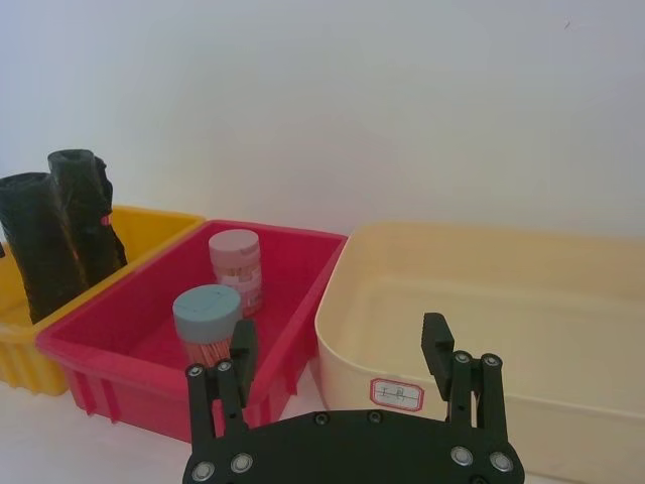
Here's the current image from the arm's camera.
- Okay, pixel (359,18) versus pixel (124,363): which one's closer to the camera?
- Pixel (124,363) is nearer the lens.
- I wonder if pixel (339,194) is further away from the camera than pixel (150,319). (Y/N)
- Y
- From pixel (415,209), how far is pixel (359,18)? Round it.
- ~22 cm
